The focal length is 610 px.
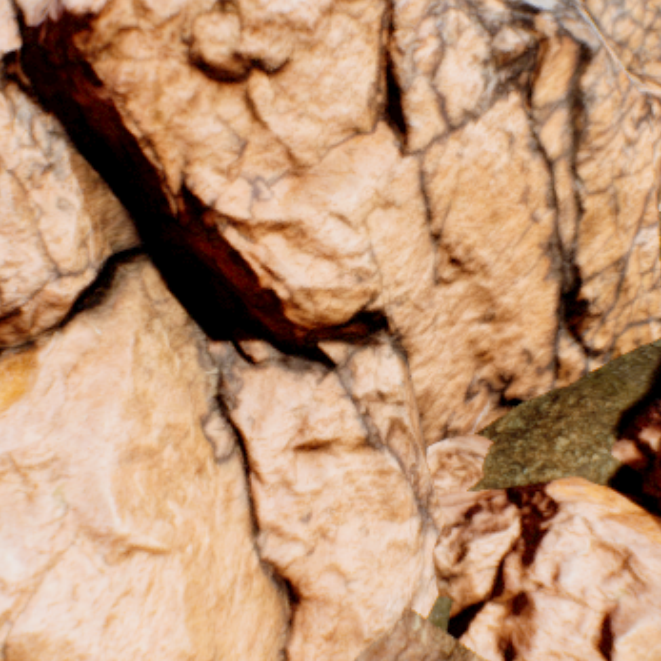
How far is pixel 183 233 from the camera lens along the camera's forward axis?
14.1 meters

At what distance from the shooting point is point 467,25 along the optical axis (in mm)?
13278

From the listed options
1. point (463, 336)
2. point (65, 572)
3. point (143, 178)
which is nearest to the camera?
point (65, 572)

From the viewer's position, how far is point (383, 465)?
14.9m

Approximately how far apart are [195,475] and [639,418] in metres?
13.0

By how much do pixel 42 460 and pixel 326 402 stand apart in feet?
20.4

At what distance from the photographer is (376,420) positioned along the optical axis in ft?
49.0

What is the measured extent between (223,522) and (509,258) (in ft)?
32.3

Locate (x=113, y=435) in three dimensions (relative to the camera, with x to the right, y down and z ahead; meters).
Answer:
(-4.65, 2.23, 13.40)

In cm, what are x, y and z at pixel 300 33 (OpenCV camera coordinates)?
(-61, -617, 1243)

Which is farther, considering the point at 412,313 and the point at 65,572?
the point at 412,313

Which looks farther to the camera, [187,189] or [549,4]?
[549,4]

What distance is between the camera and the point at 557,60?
13944 millimetres

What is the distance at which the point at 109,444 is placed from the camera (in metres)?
13.3

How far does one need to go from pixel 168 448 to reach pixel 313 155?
7339mm

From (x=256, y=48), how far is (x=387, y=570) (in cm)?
1204

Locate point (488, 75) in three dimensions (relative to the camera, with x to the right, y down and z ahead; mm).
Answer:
(3627, -5840, 13569)

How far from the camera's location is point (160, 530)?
13.2 meters

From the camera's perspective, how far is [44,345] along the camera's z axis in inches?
519

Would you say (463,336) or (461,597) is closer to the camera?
(461,597)

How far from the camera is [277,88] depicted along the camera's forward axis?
1266cm

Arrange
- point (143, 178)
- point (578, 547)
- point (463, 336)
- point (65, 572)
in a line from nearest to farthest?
point (65, 572), point (143, 178), point (578, 547), point (463, 336)

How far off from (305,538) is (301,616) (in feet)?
5.86
